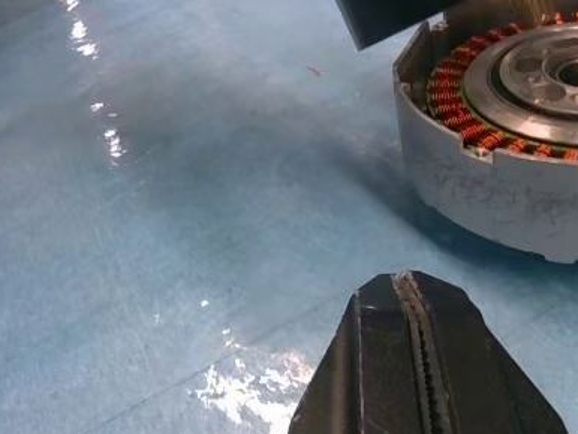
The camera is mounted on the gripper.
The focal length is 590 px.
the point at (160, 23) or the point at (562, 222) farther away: the point at (160, 23)
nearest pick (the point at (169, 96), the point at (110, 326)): the point at (110, 326)
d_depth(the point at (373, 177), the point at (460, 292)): 9.3 centimetres
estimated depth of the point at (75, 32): 34.3 centimetres
